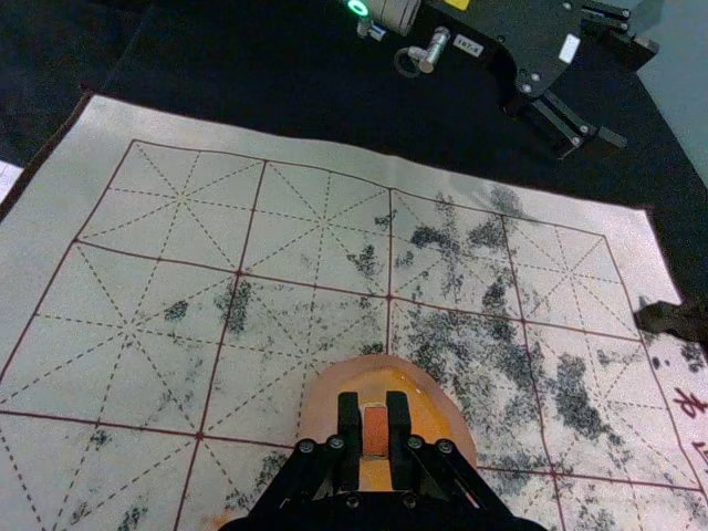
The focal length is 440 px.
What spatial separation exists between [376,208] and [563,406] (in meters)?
0.186

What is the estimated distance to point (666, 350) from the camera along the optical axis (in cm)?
32.1

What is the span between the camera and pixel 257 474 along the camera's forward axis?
0.713 feet

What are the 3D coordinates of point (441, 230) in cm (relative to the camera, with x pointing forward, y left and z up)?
(33.8, -7.0, 2.7)

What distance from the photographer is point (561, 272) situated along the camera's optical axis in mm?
341

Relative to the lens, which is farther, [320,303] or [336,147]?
[336,147]

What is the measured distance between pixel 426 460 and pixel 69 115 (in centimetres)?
35.0

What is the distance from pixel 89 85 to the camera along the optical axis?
1.132 feet

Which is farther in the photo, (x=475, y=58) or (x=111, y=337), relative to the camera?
(x=475, y=58)

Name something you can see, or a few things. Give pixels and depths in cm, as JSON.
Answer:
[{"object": "block", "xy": [375, 429], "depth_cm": 15.3}]

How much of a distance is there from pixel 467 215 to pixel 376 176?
0.080m

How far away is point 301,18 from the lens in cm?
46.7

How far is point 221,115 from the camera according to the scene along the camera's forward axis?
1.166 ft

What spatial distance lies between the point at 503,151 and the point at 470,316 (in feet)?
0.633

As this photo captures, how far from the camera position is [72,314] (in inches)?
9.47

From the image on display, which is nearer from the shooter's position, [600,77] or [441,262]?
[441,262]

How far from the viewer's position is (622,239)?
37.9 centimetres

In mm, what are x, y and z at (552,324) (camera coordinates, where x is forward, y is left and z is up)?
(311, -144, -42)
